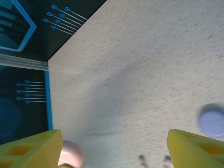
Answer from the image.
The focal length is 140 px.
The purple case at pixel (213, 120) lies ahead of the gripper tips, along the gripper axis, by 11.3 centimeters.
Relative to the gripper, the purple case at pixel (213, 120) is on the right.
